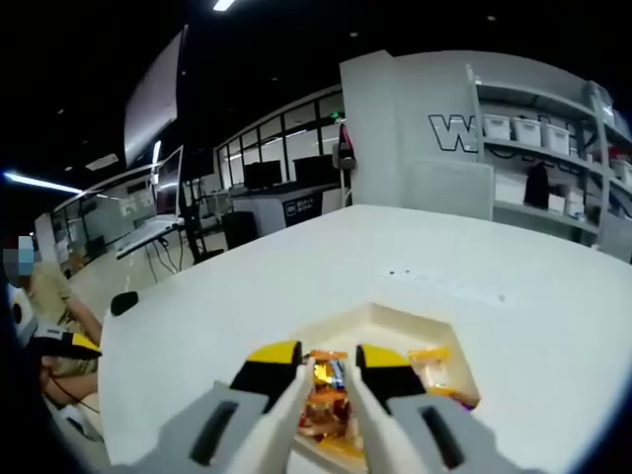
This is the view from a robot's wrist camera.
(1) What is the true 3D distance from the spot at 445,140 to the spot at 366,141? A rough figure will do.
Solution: Around 1.0 meters.
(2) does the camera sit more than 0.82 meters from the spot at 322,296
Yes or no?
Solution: No.
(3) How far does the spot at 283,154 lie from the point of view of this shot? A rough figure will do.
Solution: Around 4.0 meters.
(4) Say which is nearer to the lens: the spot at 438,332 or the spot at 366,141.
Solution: The spot at 438,332.
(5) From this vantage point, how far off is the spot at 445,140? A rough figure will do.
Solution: Around 1.8 meters.
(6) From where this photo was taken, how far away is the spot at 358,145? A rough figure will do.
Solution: Around 2.3 meters.
